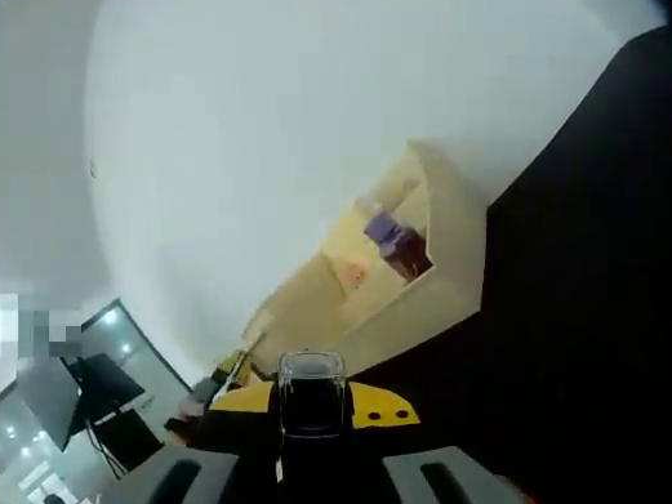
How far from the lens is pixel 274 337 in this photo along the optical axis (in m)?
0.351

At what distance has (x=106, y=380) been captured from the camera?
85.5 centimetres

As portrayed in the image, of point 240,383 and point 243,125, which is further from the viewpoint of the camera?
point 243,125

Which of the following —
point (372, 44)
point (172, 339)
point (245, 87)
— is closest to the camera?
point (372, 44)

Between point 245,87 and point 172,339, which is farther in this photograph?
point 172,339

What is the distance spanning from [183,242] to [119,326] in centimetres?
210.1

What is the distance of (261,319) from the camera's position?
13.84 inches

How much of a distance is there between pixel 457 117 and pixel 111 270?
2.486m

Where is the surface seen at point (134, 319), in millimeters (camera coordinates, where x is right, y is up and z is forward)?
(-1896, -635, 2007)

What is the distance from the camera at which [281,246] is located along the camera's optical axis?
57.9 centimetres

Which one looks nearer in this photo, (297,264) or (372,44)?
(372,44)

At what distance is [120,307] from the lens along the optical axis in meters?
2.034

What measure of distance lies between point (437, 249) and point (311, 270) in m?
0.244

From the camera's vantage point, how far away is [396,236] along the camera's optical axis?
0.753 feet

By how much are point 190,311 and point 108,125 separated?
36.15 inches

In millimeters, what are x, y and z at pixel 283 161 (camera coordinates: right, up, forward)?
(-95, 166, 473)

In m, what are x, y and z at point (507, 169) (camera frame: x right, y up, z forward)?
(0.238, 0.114, 0.310)

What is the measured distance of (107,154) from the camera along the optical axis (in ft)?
2.836

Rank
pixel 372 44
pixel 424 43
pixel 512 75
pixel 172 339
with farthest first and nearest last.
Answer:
pixel 172 339, pixel 372 44, pixel 424 43, pixel 512 75

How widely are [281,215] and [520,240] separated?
0.437 m

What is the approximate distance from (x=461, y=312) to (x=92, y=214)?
222.2 cm

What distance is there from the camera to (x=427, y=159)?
1.058 ft

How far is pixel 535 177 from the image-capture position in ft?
0.815
